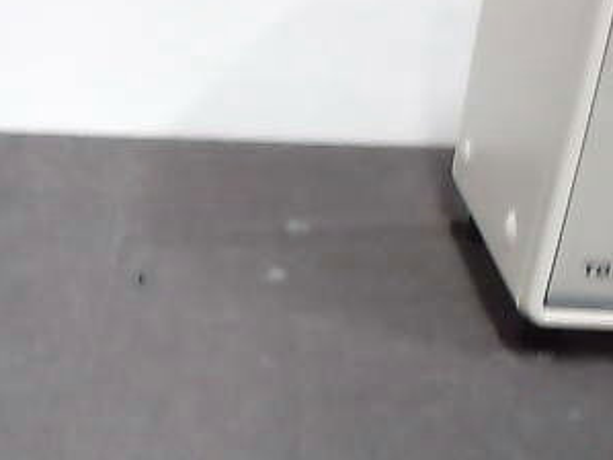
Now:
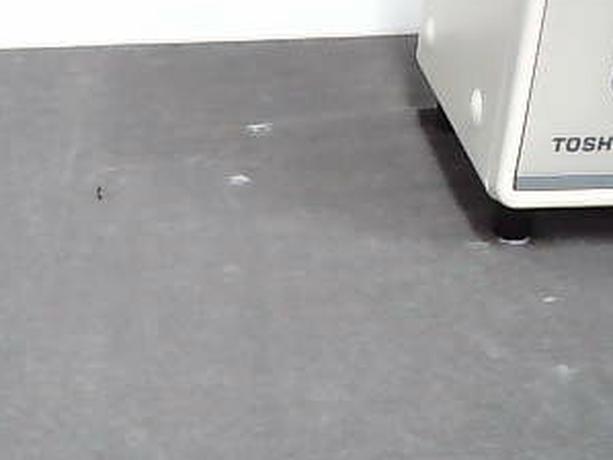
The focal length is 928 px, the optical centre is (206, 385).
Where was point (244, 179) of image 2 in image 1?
[281, 275]
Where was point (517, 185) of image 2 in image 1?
[548, 305]
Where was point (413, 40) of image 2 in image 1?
[448, 154]
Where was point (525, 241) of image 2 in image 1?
[553, 357]
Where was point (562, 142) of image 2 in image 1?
[593, 268]
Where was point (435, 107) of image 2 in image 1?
[467, 220]
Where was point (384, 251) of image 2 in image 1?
[414, 356]
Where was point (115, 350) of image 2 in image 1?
[152, 433]
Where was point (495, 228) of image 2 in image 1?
[523, 343]
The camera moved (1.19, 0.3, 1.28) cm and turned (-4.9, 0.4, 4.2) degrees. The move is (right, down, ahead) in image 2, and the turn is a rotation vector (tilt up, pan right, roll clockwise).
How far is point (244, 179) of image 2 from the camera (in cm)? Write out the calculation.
Match in image 1: (281, 275)
Lens distortion: small
Without the rotation = (281, 275) rotated by (4.9, -0.4, -4.2) degrees = (264, 189)
Parallax in x = 264 − 244 = 20 px
Pixels from centre = 264 − 206 = 58 px
Depth = (focal length × move right − pixels from centre × move ahead) ÷ parallax = (928 × 1.19 − 58 × 1.28) ÷ 20 = (1104.32 − 74.24) ÷ 20 = 1030.08 ÷ 20 = 51.5 cm
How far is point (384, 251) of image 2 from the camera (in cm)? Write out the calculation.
Match in image 1: (414, 356)
Lens distortion: small
Without the rotation = (414, 356) rotated by (4.9, -0.4, -4.2) degrees = (403, 261)
Parallax in x = 403 − 384 = 19 px
Pixels from centre = 403 − 206 = 197 px
Depth = (focal length × move right − pixels from centre × move ahead) ÷ parallax = (928 × 1.19 − 197 × 1.28) ÷ 19 = (1104.32 − 252.16) ÷ 19 = 852.16 ÷ 19 = 44.9 cm
